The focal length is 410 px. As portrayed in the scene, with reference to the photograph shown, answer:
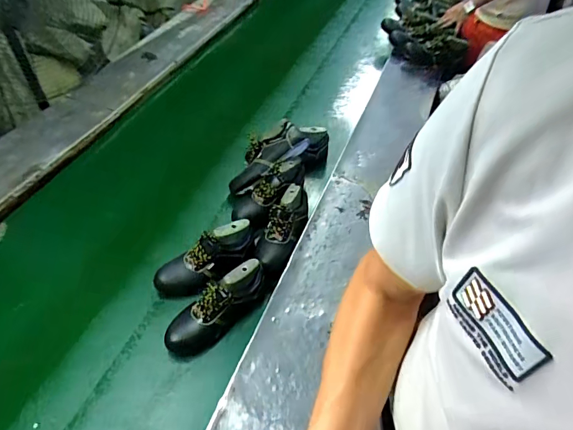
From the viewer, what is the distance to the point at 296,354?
2.840 ft

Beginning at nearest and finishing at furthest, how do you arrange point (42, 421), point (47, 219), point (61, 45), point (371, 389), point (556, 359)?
point (556, 359) → point (371, 389) → point (42, 421) → point (47, 219) → point (61, 45)

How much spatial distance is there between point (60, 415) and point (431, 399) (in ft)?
2.54

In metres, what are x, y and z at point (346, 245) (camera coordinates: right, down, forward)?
(0.156, 0.078, 1.064)

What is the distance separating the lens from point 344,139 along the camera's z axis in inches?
54.13

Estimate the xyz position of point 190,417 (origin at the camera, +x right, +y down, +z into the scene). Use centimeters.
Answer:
(-19.2, 40.7, 82.3)

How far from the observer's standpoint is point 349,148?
133.5 cm

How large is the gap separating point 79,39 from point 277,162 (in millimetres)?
1722

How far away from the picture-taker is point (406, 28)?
1764 millimetres

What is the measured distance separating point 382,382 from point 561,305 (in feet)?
0.90

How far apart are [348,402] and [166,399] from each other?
560 mm

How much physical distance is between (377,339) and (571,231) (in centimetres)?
27.7

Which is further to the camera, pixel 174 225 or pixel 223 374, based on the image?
pixel 174 225

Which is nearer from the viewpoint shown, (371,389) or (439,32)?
(371,389)

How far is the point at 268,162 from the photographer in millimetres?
1149

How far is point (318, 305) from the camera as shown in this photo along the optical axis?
947mm

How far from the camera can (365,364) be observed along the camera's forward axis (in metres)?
0.43

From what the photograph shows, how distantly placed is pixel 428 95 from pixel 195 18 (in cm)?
106.1

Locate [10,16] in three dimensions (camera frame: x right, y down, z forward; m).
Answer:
(-0.907, -0.650, 1.345)

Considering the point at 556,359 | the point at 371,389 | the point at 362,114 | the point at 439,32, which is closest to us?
the point at 556,359

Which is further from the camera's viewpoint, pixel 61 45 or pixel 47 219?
pixel 61 45

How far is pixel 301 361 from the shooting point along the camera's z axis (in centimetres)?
85.9

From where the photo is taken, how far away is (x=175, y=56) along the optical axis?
1665mm
